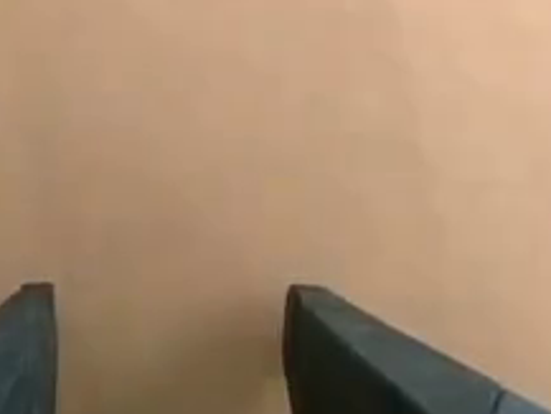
1. If I drew a straight line from the spot at x=204, y=232 to the spot at x=278, y=374, how long would it be (centimetres)? Number only.
2.3
2. how far is the spot at x=184, y=318 from the spot at x=465, y=90 in real life
Use centimetres. Number only.
5.8
3. Give the 3D distance separating the spot at x=181, y=212 and the spot at x=199, y=311. Use centimetres. Number only.
1.5
